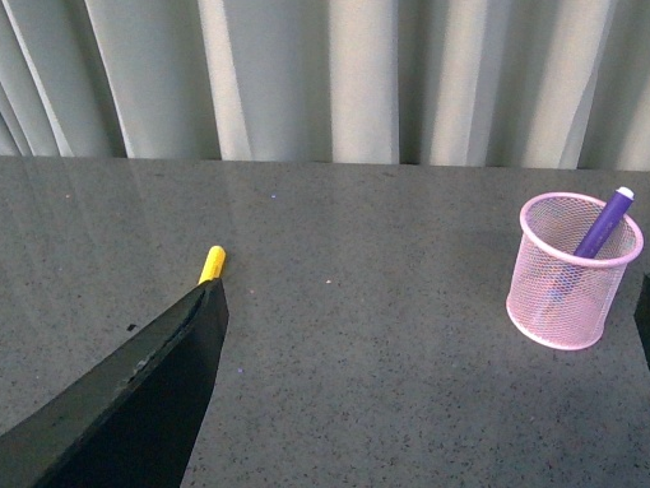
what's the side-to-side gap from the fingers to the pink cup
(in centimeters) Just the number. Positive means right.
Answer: 12.8
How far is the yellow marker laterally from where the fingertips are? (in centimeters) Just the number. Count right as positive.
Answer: -15.9
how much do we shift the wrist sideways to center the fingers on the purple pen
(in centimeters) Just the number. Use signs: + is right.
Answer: 17.6
